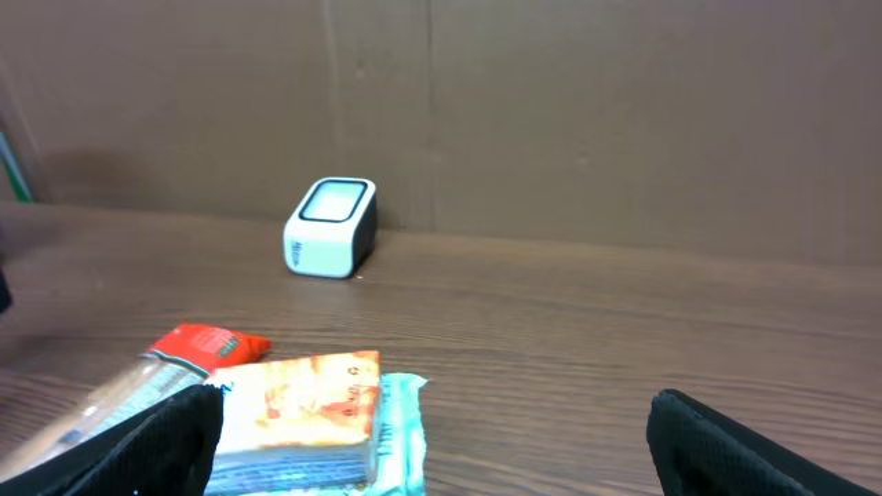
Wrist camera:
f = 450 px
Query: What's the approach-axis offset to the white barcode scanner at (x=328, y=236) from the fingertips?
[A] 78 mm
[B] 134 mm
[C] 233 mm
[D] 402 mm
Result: D
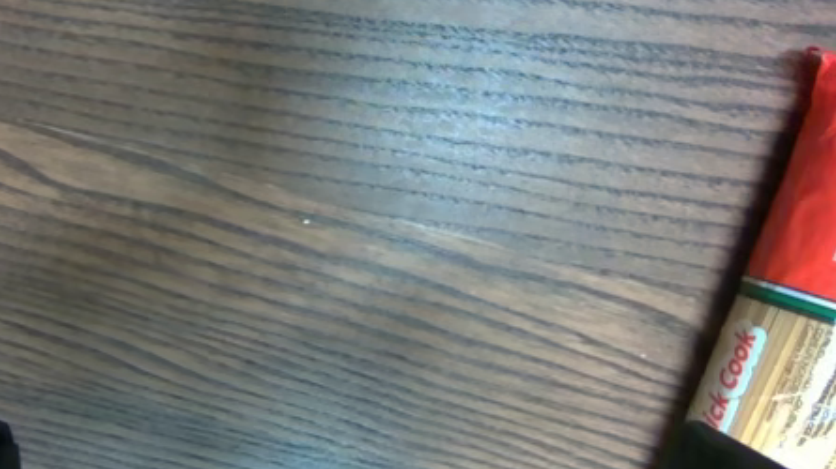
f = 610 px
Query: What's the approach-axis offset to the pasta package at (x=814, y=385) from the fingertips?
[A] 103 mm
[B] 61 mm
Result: B
